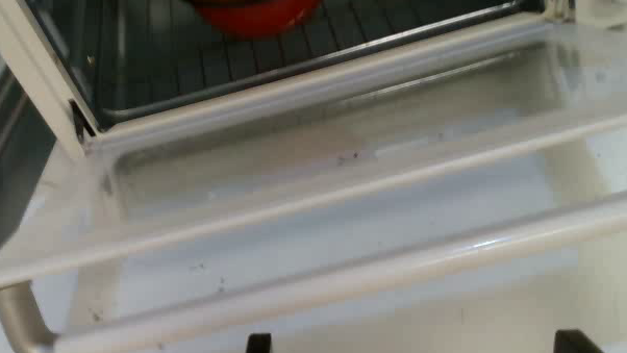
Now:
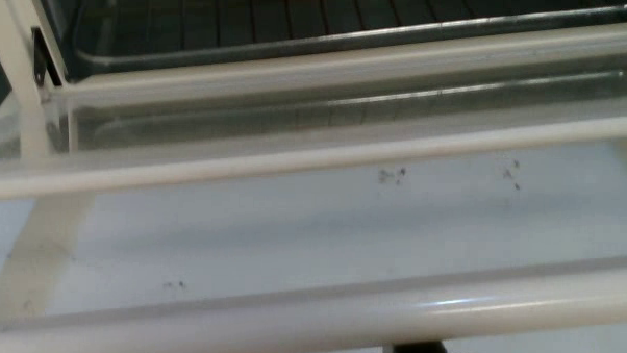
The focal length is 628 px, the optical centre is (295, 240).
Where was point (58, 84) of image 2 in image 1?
[93, 135]
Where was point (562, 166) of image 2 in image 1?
[474, 134]
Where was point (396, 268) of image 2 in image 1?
[351, 231]
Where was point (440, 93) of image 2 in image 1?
[371, 94]
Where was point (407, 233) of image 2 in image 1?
[359, 204]
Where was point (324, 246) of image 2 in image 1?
[299, 222]
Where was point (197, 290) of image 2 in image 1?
[212, 267]
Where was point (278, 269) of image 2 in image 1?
[268, 244]
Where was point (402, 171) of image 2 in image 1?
[354, 156]
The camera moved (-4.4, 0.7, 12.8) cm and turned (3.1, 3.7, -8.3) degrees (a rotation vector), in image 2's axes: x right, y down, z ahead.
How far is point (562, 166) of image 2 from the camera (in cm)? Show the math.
Match in image 1: (474, 134)
Lens distortion: small
With the camera's turn undone = (474, 134) rotated by (-3.1, -3.7, 8.3) degrees = (441, 193)
Shift in x = 441 - 562 = -121 px
Pixels from centre = 441 - 295 = 146 px
Depth = (focal length × move right - pixels from centre × move ahead) / shift = (628 × (-4.4) - 146 × 12.8) / (-121) = (-2763.2 - 1868.8) / (-121) = -4632 / (-121) = 38.3 cm
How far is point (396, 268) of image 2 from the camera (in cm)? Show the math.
Match in image 1: (351, 231)
Lens distortion: small
With the camera's turn undone = (351, 231) rotated by (-3.1, -3.7, 8.3) degrees = (309, 270)
Shift in x = 309 - 396 = -87 px
Pixels from centre = 309 - 295 = 14 px
Depth = (focal length × move right - pixels from centre × move ahead) / shift = (628 × (-4.4) - 14 × 12.8) / (-87) = (-2763.2 - 179.2) / (-87) = -2942.4 / (-87) = 33.8 cm
